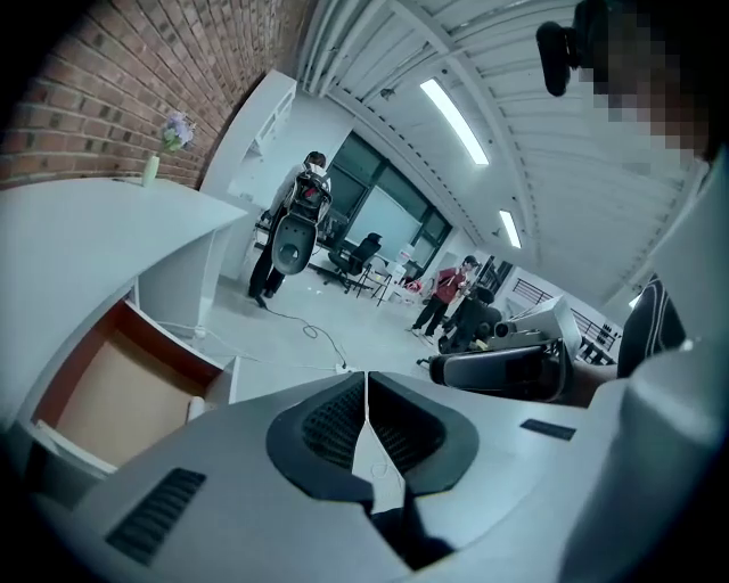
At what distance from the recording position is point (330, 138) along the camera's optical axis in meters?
2.314

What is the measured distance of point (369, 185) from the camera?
3.327m

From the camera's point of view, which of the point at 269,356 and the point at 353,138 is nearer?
the point at 269,356

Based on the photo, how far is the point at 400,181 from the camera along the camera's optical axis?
3.555 meters

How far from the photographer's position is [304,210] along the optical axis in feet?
4.404

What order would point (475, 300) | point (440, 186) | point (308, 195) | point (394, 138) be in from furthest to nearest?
1. point (440, 186)
2. point (394, 138)
3. point (475, 300)
4. point (308, 195)

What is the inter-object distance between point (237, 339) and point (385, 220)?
3721 millimetres

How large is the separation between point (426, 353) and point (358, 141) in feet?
13.382

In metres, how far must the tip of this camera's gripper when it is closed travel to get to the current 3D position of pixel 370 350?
1.842

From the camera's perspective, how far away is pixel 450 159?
2548 millimetres

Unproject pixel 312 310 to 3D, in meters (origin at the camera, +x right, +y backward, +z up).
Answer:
(-0.620, -1.974, -0.251)

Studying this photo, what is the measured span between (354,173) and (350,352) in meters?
3.312

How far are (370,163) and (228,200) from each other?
2963 millimetres

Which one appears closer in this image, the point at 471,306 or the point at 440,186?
the point at 471,306

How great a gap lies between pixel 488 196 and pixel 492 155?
1.151 meters

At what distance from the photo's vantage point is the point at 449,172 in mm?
2915

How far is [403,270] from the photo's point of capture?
12.738 ft

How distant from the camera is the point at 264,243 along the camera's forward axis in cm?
280.5

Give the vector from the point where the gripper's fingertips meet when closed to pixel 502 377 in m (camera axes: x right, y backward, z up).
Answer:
(0.098, 0.006, -0.015)

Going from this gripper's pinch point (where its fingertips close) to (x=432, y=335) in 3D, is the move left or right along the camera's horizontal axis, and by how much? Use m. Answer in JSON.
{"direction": "right", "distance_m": 1.297}

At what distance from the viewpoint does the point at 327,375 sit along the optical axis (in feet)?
3.981

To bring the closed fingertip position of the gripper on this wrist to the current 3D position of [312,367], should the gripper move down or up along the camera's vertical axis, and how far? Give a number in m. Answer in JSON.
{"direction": "down", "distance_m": 0.537}

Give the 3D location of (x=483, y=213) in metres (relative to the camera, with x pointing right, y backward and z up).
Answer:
(2.827, -3.466, 1.813)

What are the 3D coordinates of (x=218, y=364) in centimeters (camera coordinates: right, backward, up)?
(-38.0, -34.5, -19.7)

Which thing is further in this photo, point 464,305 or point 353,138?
point 353,138

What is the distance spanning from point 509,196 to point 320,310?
3.708 meters

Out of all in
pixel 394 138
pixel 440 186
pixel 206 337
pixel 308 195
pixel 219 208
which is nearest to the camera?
pixel 219 208
